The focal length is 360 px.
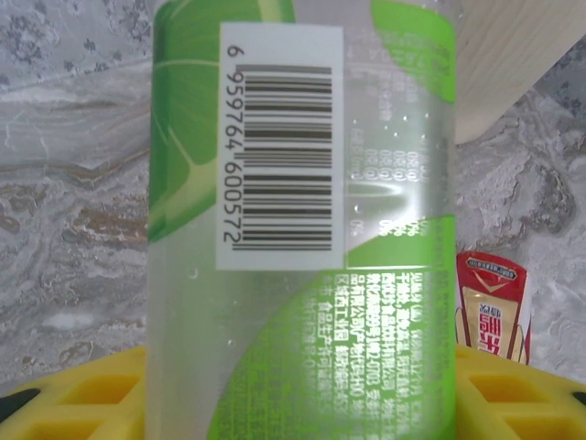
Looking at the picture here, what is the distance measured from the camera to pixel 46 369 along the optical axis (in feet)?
0.80

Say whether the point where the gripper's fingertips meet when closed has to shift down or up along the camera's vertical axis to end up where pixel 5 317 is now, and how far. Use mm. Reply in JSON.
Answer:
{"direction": "down", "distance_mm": 34}

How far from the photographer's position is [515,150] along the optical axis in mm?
455

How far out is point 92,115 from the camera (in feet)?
1.19

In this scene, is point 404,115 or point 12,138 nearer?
point 404,115

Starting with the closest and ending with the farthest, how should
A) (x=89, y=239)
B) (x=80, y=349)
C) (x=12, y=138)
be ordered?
1. (x=80, y=349)
2. (x=89, y=239)
3. (x=12, y=138)

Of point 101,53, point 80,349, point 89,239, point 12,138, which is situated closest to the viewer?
point 80,349

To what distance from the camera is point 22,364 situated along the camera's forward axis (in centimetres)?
24.2

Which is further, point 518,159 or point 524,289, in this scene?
point 518,159

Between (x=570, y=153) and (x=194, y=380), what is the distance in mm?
581

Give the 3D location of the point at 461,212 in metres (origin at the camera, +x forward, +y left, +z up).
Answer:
(0.385, -0.176, 0.009)

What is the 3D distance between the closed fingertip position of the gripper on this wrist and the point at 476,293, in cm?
21.6

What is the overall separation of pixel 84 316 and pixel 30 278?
0.175ft

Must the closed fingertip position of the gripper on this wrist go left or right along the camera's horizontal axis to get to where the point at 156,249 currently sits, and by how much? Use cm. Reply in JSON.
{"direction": "left", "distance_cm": 2.3}

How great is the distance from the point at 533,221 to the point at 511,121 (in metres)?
0.17

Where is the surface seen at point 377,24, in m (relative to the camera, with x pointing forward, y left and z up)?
(0.052, -0.012, 0.028)

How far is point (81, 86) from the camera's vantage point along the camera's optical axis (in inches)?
14.86

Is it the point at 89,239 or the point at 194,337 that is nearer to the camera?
the point at 194,337

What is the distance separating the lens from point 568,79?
567 mm

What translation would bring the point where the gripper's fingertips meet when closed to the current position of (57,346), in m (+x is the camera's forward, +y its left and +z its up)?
(0.158, 0.171, -0.054)

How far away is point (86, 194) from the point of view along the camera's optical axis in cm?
31.5

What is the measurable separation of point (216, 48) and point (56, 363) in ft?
0.91

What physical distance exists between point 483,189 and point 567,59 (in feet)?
1.11

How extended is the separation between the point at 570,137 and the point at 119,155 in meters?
0.57

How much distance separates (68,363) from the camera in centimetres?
24.7

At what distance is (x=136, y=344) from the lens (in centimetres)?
26.2

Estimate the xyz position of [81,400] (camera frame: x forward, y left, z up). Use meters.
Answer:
(0.066, 0.040, -0.033)
